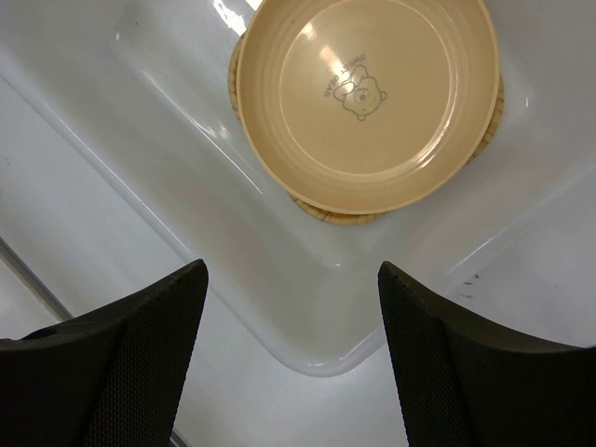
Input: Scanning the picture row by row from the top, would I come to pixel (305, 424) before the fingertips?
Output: no
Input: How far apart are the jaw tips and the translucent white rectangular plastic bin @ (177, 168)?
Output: 0.200 m
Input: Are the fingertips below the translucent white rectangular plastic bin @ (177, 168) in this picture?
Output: yes
